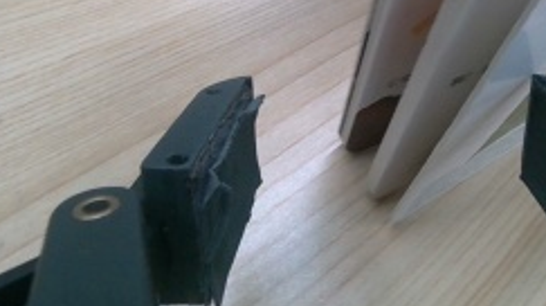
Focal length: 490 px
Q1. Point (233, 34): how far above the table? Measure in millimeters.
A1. Its height is 0 mm.

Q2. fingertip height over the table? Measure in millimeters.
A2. The tips are 50 mm up.

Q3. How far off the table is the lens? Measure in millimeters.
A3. It's 144 mm up.

